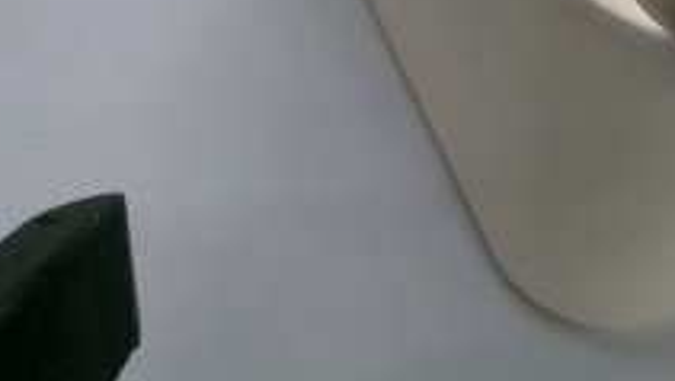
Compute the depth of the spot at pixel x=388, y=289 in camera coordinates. About 0.194 m
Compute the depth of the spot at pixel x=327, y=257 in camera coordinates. About 0.201 m
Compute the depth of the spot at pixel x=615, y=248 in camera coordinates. About 0.160 m
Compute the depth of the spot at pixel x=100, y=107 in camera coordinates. About 0.238 m
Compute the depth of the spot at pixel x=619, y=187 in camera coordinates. About 0.146 m
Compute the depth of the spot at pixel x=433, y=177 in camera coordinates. About 0.225 m
